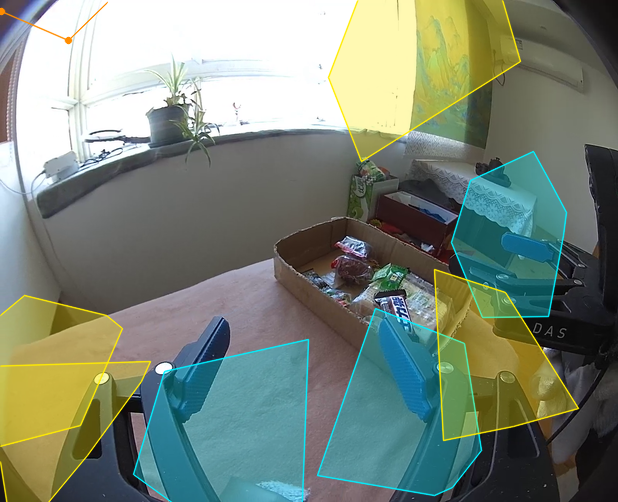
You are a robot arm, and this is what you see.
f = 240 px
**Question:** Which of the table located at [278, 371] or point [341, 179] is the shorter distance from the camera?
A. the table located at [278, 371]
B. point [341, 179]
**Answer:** A

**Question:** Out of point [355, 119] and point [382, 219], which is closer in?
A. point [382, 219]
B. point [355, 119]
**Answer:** A

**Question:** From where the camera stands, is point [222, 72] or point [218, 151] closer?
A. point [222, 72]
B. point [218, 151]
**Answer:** B

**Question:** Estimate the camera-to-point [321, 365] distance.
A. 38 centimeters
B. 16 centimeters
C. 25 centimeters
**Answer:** C

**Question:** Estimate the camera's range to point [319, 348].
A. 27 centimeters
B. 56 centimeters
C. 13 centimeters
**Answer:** A

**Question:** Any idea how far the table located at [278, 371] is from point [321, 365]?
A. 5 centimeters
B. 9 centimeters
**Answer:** A

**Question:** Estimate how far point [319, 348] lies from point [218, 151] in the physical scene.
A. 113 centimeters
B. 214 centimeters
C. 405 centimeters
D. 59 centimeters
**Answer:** D

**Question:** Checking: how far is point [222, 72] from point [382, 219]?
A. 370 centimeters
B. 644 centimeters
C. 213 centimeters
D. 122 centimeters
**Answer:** D

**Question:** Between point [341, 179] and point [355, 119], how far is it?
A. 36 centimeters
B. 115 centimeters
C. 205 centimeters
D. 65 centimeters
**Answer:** B

